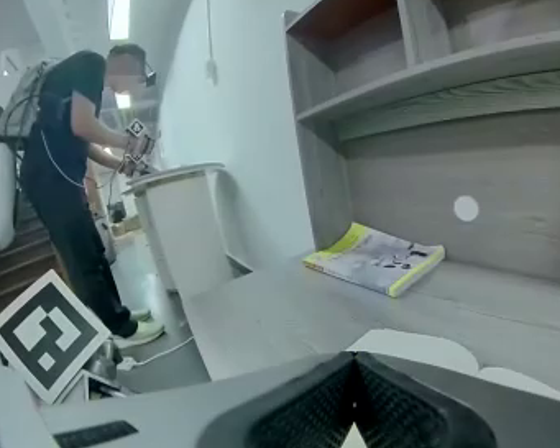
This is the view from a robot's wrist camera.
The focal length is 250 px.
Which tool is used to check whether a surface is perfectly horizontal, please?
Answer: A spirit level
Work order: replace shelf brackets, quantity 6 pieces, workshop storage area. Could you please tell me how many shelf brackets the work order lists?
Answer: The work order lists 6 pieces.
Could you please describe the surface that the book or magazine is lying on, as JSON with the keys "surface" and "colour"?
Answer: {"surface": "desk", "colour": "grey"}
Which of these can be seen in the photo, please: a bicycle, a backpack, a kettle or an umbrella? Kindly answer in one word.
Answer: Backpack
How far is pixel (258, 261) from the notebook at (546, 386)? Report lengths in inches. Leave out the unit.
Answer: 53.6
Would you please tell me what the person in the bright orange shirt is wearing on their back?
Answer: The person's shirt is dark rather than bright orange, and they are wearing a backpack.
